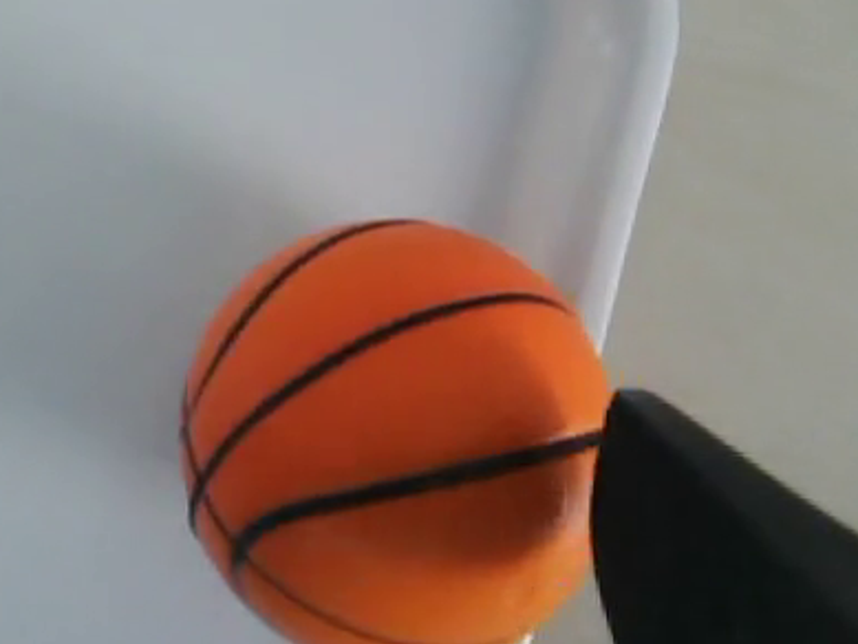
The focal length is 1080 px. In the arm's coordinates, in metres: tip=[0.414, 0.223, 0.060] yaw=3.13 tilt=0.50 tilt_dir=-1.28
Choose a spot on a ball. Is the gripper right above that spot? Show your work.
Ball: pixel (398, 444)
Spot straight below the gripper: (283, 473)
Gap right in the image ≈ 0.013 m
Gap up in the image ≈ 0.004 m
Image right, in the arm's axes = (cos(yaw), sin(yaw)) = (cos(3.13), sin(3.13)) = (-1.000, 0.012)
Image up, in the arm's axes = (-sin(yaw), cos(yaw)) = (-0.012, -1.000)
Move = gap right * image right + gap up * image up = 0.013 * (-1.000, 0.012) + 0.004 * (-0.012, -1.000) = (-0.013, -0.004) m
Target = tip + move = (0.414, 0.223) + (-0.013, -0.004) = (0.401, 0.219) m
Length of the move = sqrt((-0.013)^2 + (-0.004)^2) = 0.014 m
Lined up (within 0.02 m)? 0.014 < 0.02, so yes
